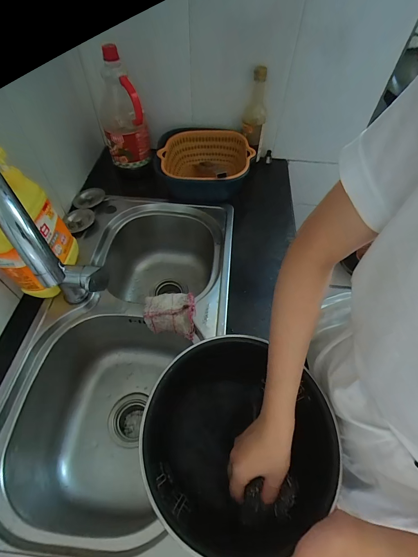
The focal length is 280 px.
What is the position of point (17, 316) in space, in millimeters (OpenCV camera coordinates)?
(-355, 71, 520)

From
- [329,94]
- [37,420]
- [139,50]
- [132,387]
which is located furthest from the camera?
[329,94]

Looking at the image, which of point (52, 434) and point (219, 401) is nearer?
point (219, 401)

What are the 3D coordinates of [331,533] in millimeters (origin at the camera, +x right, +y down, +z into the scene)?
(119, 247, 272)

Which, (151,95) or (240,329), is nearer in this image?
(240,329)

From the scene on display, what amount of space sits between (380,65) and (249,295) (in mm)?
1024

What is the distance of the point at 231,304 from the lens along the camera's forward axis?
1.898 feet

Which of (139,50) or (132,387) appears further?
(132,387)

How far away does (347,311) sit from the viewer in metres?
0.418

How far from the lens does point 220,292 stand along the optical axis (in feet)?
1.954

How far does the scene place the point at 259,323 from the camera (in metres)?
0.551

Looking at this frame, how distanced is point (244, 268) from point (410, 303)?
1.399 ft

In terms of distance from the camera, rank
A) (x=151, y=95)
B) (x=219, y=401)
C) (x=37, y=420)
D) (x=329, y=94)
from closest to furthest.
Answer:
(x=219, y=401)
(x=37, y=420)
(x=151, y=95)
(x=329, y=94)

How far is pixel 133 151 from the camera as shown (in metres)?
0.732

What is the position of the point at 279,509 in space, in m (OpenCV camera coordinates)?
(0.083, 0.273, 0.332)

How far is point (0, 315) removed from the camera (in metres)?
0.504

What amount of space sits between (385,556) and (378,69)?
1317 mm

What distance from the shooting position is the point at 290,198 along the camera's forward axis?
0.870 meters

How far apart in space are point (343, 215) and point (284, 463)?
286 millimetres

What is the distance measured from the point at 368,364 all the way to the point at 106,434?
58.3 centimetres

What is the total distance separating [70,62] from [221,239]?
55.5cm

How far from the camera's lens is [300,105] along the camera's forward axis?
0.833 m

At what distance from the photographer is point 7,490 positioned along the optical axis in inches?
16.25
